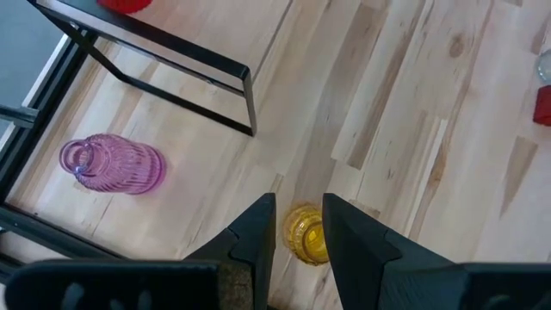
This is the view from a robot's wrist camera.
How much distance separates the camera from the spot at column 271, row 83? I need it in mm. Tell me briefly.
About 384 mm.
What's the camera's distance to the spot at column 519, row 186? I need it in mm. Tell me briefly.
Approximately 371 mm.
If I'm looking through this camera, how far away is the spot at column 426, row 86? I need it in mm. Tell me briefly.
Maybe 388 mm.
What's the z-distance of the spot at column 29, row 147 from the camera? I need it in mm. Tell me briefly.
Around 359 mm.
How far does the spot at column 95, row 83 sit from the spot at column 29, row 147? I need it in mm. Answer in a sentence.
I'd say 118 mm.
